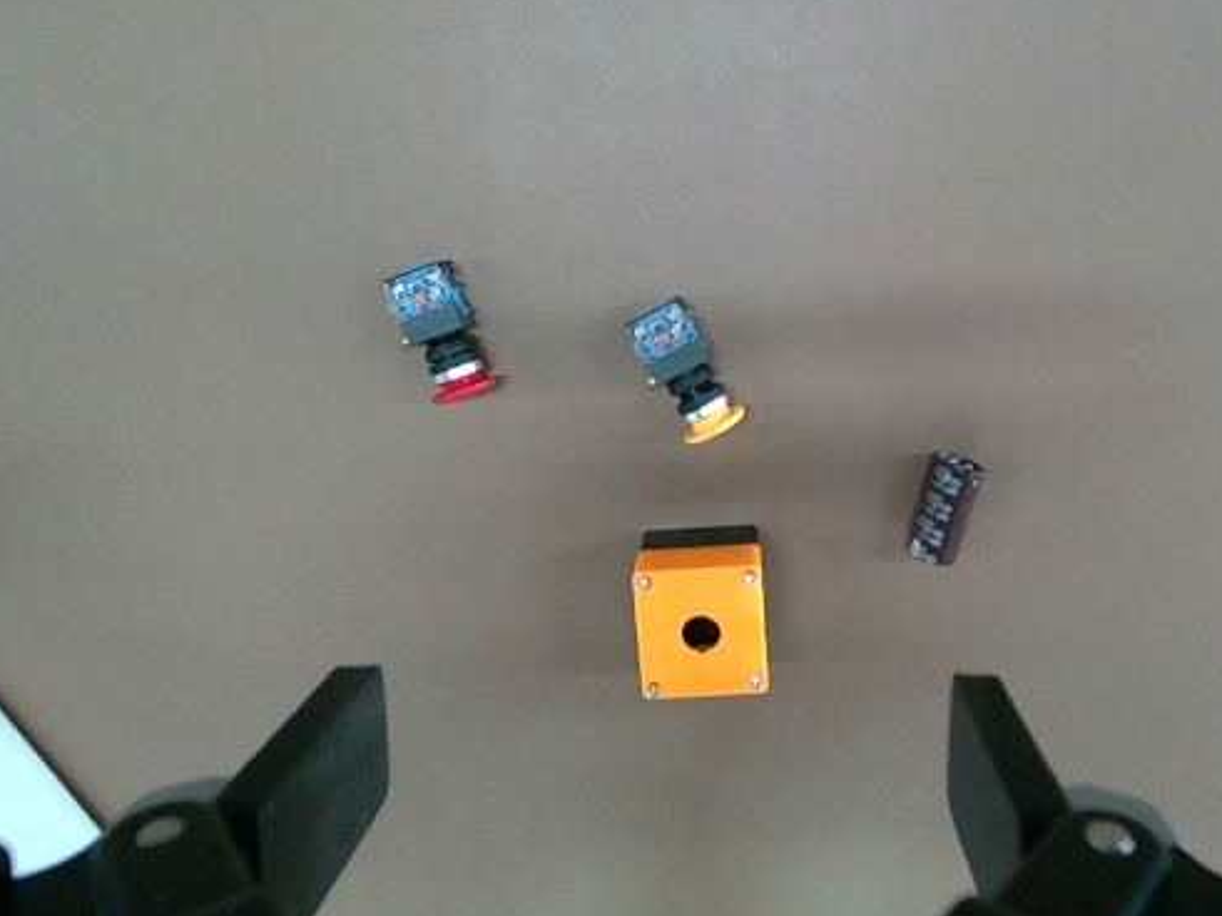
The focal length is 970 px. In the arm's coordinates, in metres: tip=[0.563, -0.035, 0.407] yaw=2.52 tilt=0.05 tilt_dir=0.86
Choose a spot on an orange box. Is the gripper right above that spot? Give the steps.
Orange box: pixel (698, 578)
Spot straight below the gripper: (718, 335)
Error right in the picture ≈ -0.012 m
Error up in the picture ≈ -0.128 m
Picture right, in the arm's axes = (cos(yaw), sin(yaw)) = (cos(2.52), sin(2.52)) = (-0.813, 0.582)
Picture up, in the arm's axes = (-sin(yaw), cos(yaw)) = (-0.582, -0.813)
Move = error right · picture right + error up · picture up = -0.012 · (-0.813, 0.582) + (-0.128) · (-0.582, -0.813) = (0.084, 0.097) m
Goal = tip + move = (0.563, -0.035) + (0.084, 0.097) = (0.647, 0.062) m
Length of the move = √(0.084² + 0.097²) = 0.128 m
Lined up (within 0.02 m)? 0.128 ≥ 0.02, so no
